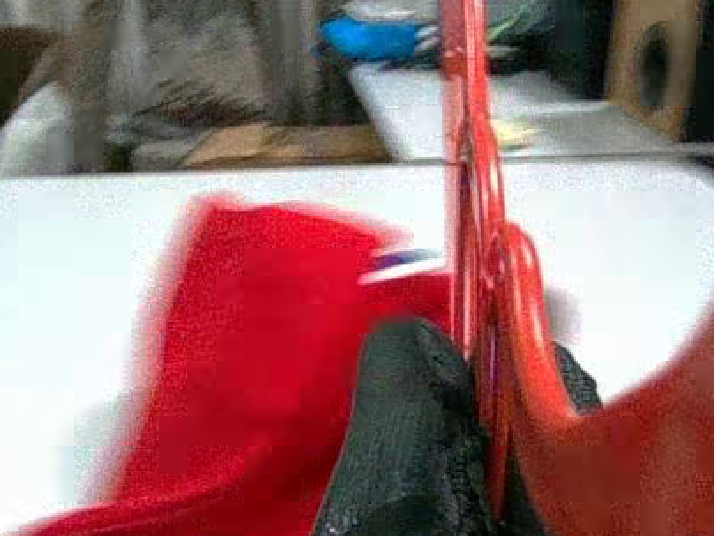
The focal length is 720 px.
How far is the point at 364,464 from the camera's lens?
0.066 meters

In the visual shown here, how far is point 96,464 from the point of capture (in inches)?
13.26

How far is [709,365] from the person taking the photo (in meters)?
0.053

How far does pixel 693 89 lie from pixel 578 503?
86.0 centimetres

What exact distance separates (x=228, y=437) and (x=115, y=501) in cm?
5.5

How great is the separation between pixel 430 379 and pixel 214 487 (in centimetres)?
19.4

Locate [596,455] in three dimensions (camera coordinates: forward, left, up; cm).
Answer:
(6.2, -2.1, -1.7)

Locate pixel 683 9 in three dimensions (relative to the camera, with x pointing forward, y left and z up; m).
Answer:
(0.810, -0.378, 0.299)

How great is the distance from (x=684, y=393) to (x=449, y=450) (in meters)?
0.022

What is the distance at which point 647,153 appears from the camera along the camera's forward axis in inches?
31.18

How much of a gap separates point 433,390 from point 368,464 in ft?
0.035

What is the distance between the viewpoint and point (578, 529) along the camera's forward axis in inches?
2.42

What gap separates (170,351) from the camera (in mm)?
295

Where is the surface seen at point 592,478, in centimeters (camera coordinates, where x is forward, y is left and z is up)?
(6.1, -2.1, -1.9)

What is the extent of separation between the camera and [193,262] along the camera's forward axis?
313mm

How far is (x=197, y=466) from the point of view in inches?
10.32

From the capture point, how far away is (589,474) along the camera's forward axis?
2.43 inches

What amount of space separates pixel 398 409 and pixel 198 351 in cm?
22.3
